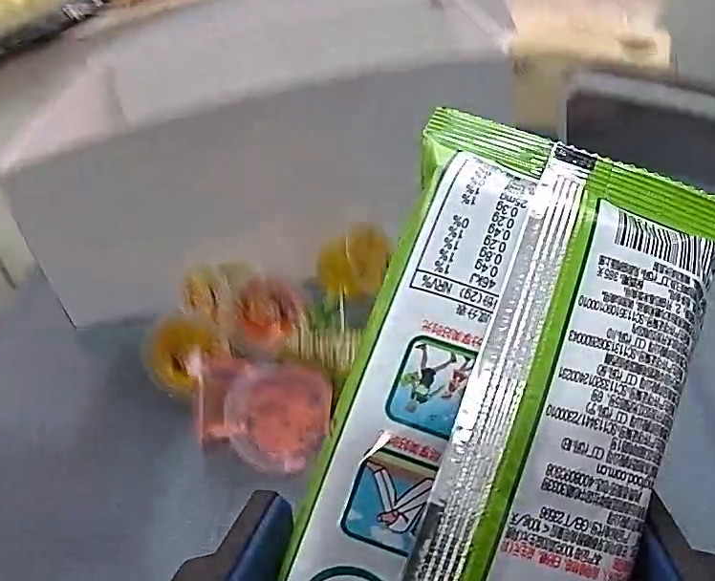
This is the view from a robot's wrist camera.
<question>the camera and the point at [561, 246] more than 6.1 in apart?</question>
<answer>No.</answer>
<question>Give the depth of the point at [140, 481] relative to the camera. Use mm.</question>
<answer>260 mm.</answer>
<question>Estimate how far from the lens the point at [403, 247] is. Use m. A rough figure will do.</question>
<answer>0.11 m.</answer>
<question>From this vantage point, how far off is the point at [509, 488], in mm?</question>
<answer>90 mm.</answer>
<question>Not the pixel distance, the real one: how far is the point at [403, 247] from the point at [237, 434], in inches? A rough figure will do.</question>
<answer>7 in.</answer>
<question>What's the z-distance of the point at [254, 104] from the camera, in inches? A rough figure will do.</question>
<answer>11 in.</answer>
